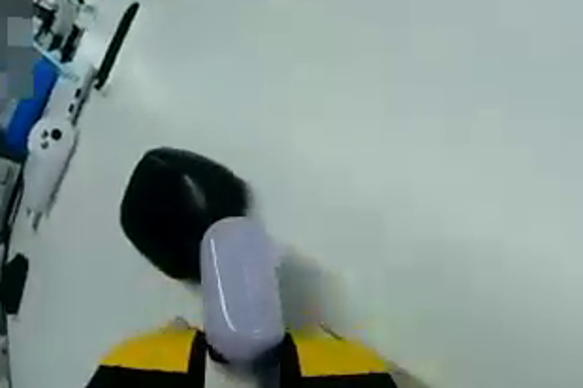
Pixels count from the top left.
> With respect to the black rounded case at pixel (173,211), does the pale lilac earbud case at pixel (241,285) appear down or up in the frame?
A) up
B) down
B
> Is the pale lilac earbud case at pixel (241,285) narrow enough for the jaws at an opening of 40mm?
A) Yes
B) No
A
> The camera is staying still. Which way should the black rounded case at pixel (173,211) move so it's centred from side to side in the photo?
A) left
B) right
B
> From where the camera sits, is the black rounded case at pixel (173,211) closer or farther than the pale lilac earbud case at pixel (241,285)?
A) closer
B) farther
B
